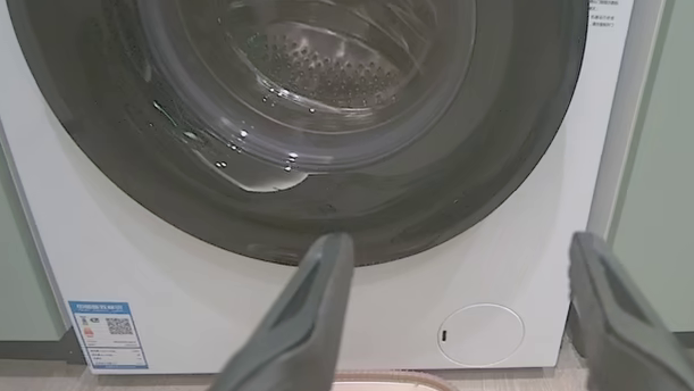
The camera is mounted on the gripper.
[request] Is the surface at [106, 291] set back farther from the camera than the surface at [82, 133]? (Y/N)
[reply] Y
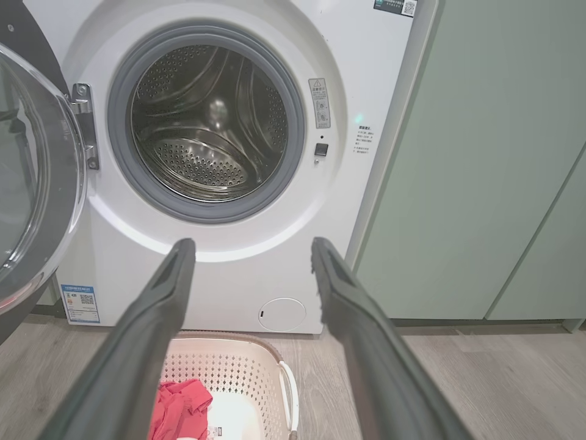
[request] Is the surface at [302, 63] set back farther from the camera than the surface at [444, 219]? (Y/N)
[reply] N
